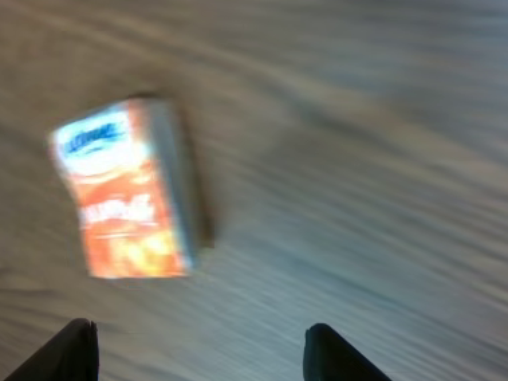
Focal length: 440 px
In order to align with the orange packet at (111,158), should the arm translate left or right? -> I'm going with left.
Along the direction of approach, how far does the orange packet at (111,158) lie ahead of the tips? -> 9.0 cm from the fingertips.
